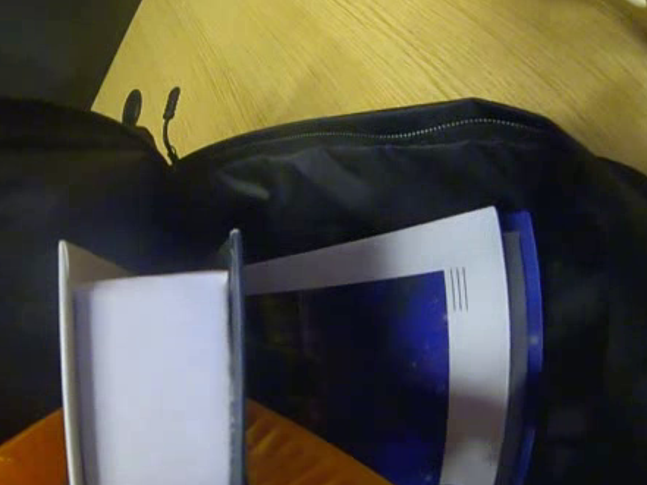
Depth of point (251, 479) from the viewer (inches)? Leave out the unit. 3.8
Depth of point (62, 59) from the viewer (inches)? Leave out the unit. 20.8
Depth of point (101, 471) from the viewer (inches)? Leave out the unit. 3.3
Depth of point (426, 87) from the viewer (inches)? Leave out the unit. 9.2
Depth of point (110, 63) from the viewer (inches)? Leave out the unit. 23.5
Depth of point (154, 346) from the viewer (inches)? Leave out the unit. 3.7
